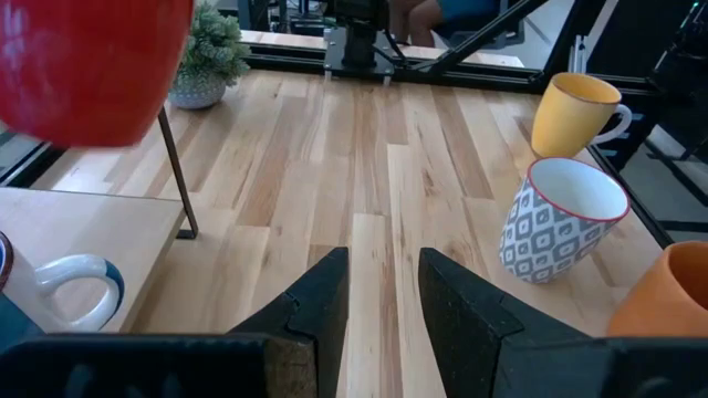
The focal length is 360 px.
1. To tow the blue mug at pixel (30, 315) over to the pale handle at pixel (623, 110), which way should the robot drag it, left or right?
Right
2. If the pale handle and the patterned mug at pixel (564, 213) swapped places, would the pale handle end up farther from the camera than it is now?
No
3. In a NumPy image array indexed as img[row, col] with row 0 at the top, is the row index of the patterned mug at pixel (564, 213) smaller than that of the blue mug at pixel (30, 315)?
Yes
4. If the pale handle and the blue mug at pixel (30, 315) traded places, would the pale handle then be on the right or left of the blue mug at pixel (30, 315) in the photo?
Left
5. Suppose a sheet of paper hides the photo's right half. Would most of the patterned mug at pixel (564, 213) be hidden?
Yes
